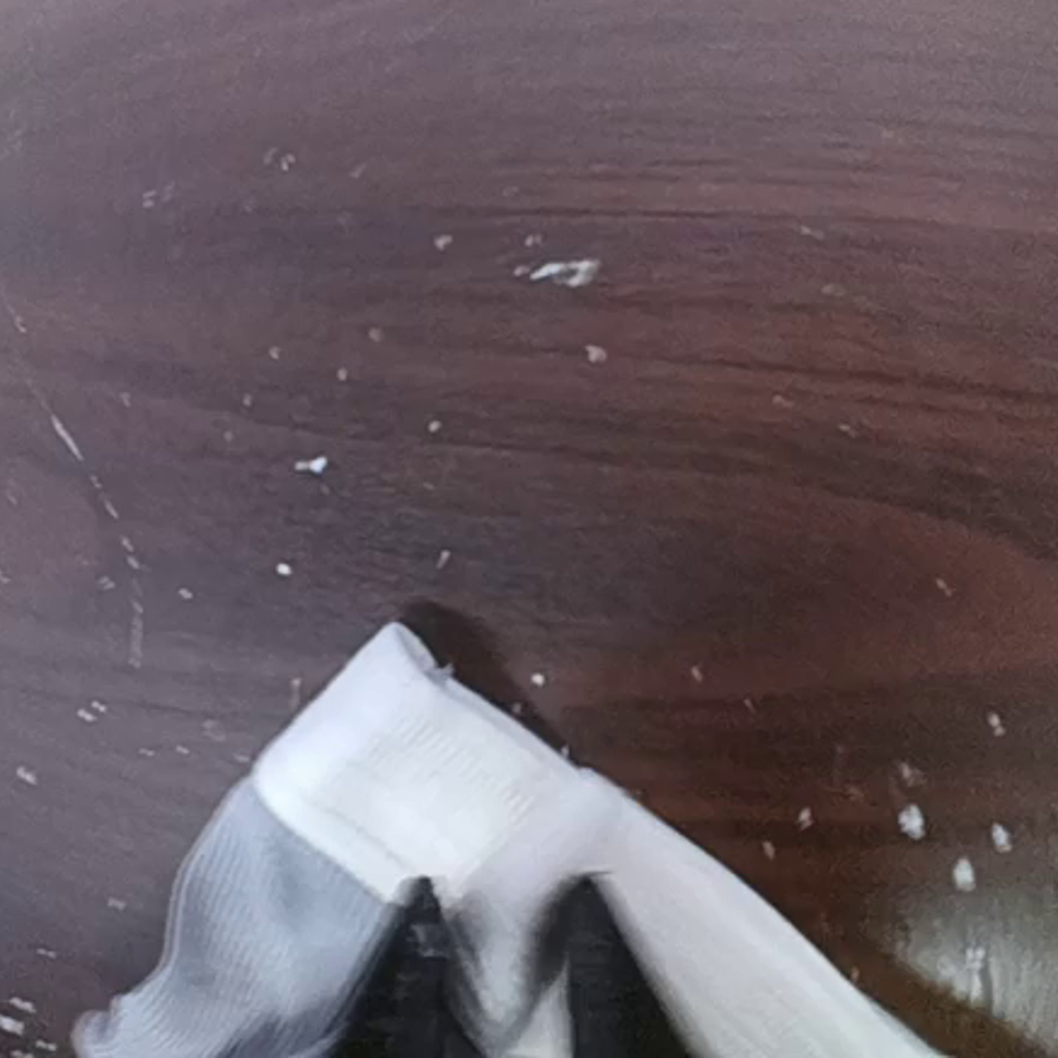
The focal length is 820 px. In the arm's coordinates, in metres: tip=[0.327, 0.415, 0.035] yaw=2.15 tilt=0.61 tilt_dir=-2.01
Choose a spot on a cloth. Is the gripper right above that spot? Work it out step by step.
Cloth: at (398, 780)
Where the gripper would land: (542, 870)
Gap right in the picture ≈ -0.022 m
Gap up in the picture ≈ 0.012 m
Picture right, in the arm's axes = (cos(yaw), sin(yaw)) = (cos(2.15), sin(2.15)) = (-0.547, 0.837)
Picture up, in the arm's axes = (-sin(yaw), cos(yaw)) = (-0.837, -0.547)
Move = gap right * picture right + gap up * picture up = -0.022 * (-0.547, 0.837) + 0.012 * (-0.837, -0.547) = (0.002, -0.025) m
Goal = tip + move = (0.327, 0.415) + (0.002, -0.025) = (0.329, 0.390) m
Distance to move = sqrt(0.002^2 + (-0.025)^2) = 0.025 m
Lined up (within 0.02 m)? 0.025 >= 0.02, so no
